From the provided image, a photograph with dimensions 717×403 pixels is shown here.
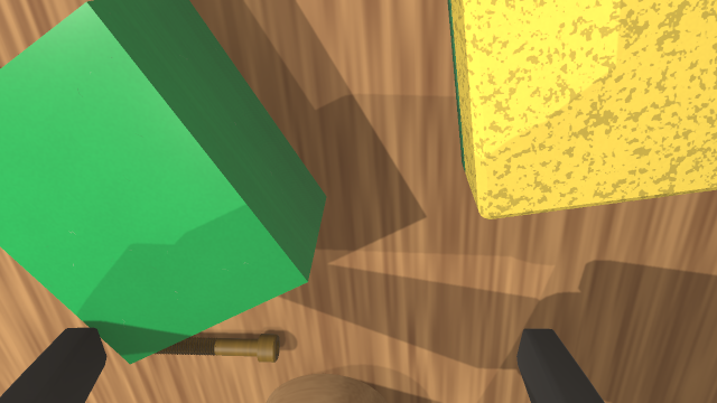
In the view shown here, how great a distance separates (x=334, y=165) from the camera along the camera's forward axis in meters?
0.135

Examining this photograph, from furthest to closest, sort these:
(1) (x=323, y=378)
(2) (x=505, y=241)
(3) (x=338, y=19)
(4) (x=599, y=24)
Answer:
(1) (x=323, y=378)
(2) (x=505, y=241)
(3) (x=338, y=19)
(4) (x=599, y=24)

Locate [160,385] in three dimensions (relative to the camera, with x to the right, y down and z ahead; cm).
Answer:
(-7.5, 7.0, 18.2)

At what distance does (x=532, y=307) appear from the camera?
156mm

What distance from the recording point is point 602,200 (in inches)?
4.11

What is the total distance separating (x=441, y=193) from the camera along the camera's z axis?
13.8 centimetres

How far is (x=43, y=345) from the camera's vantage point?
17.4cm

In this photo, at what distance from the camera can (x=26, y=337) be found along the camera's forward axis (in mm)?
173

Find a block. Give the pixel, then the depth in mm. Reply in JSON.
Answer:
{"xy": [148, 177], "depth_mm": 94}

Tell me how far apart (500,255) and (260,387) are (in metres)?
0.102

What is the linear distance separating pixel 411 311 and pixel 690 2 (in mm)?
111

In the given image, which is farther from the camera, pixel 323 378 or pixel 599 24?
pixel 323 378

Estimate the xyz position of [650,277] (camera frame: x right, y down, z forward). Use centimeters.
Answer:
(9.0, 2.3, 14.8)

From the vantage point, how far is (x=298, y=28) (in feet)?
0.386

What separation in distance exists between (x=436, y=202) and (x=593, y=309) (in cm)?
6.6

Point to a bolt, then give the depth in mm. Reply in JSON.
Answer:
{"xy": [229, 347], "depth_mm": 161}

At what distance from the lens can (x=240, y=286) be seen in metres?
0.106

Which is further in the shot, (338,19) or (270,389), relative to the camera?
(270,389)

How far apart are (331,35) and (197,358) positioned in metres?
0.124
